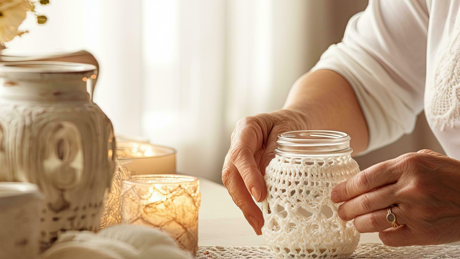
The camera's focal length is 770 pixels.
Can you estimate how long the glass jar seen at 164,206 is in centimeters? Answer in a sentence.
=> The real-world length of the glass jar seen at 164,206 comes to approximately 8.3 cm.
